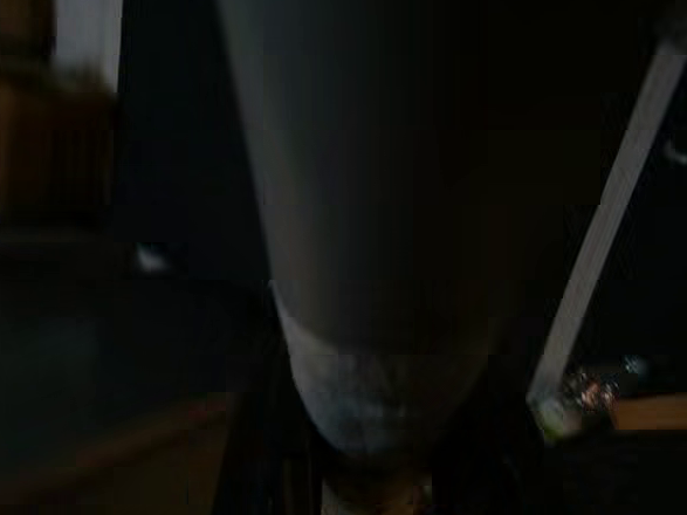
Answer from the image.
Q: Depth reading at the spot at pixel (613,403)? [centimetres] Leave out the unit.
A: 67.3
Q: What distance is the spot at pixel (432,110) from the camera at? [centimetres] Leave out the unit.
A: 4.2
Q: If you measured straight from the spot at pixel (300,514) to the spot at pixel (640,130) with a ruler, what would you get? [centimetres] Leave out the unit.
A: 71.8
